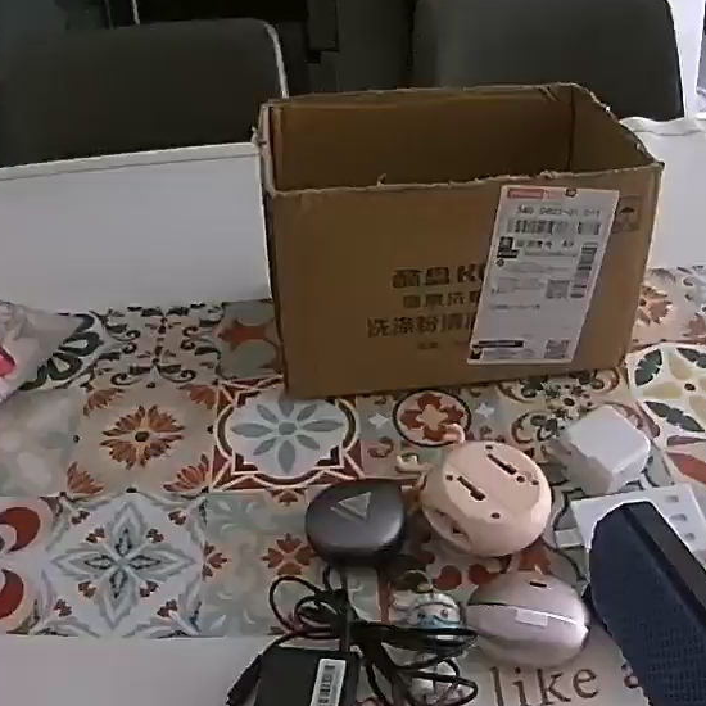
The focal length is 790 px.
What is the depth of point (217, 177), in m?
0.808
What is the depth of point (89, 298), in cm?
64.9
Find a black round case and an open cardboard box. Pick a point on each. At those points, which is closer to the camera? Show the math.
Black round case: at (358, 521), depth ~ 40.1 cm
Open cardboard box: at (455, 236), depth ~ 44.3 cm
Comparison: 40.1 < 44.3
Closer: black round case
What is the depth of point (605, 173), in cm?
42.2
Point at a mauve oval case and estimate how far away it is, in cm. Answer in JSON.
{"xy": [528, 615], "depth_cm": 33.7}
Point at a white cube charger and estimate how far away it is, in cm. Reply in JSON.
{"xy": [602, 448], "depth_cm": 41.8}
